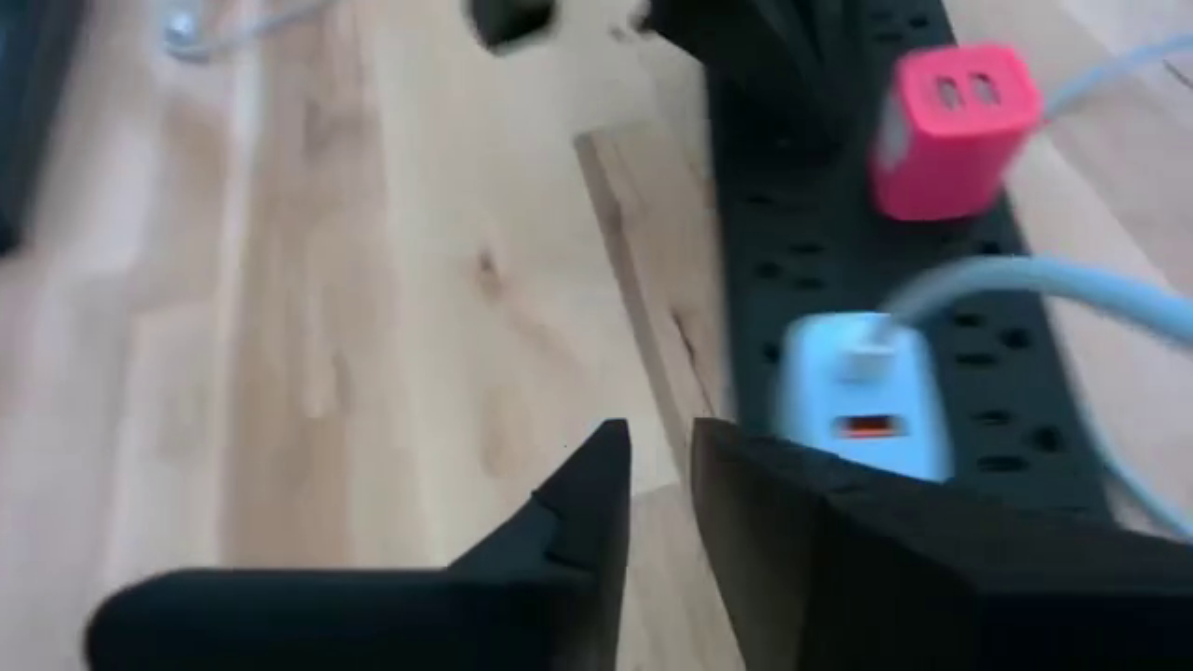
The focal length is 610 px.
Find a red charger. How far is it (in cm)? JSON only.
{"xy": [962, 114], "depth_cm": 18.2}
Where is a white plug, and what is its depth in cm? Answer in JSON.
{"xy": [860, 410], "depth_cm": 16.1}
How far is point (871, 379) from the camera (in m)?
0.16
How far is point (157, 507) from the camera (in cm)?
23.7
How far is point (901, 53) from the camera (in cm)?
24.5
